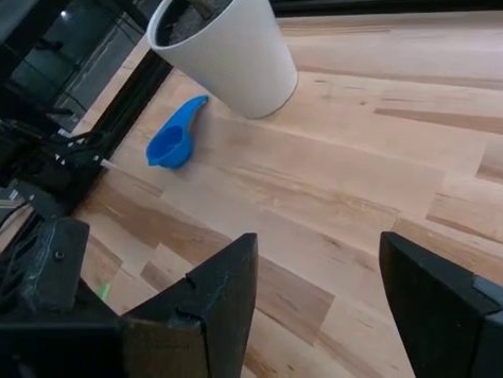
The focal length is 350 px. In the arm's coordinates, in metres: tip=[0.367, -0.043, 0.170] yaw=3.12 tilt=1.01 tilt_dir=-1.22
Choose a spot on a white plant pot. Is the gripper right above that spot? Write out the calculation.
White plant pot: pixel (235, 57)
Spot straight below the gripper: (430, 330)
Gap right in the image: about -0.118 m
Gap up in the image: about 0.247 m
Image right, in the arm's axes = (cos(yaw), sin(yaw)) = (cos(3.12), sin(3.12)) = (-1.000, 0.022)
Image up, in the arm's axes = (-sin(yaw), cos(yaw)) = (-0.022, -1.000)
Move = gap right * image right + gap up * image up = -0.118 * (-1.000, 0.022) + 0.247 * (-0.022, -1.000) = (0.113, -0.250) m
New position = tip + move = (0.367, -0.043) + (0.113, -0.250) = (0.480, -0.293) m
Length of the move = sqrt(0.113^2 + (-0.250)^2) = 0.274 m
Lined up (within 0.02 m)? 0.274 >= 0.02, so no
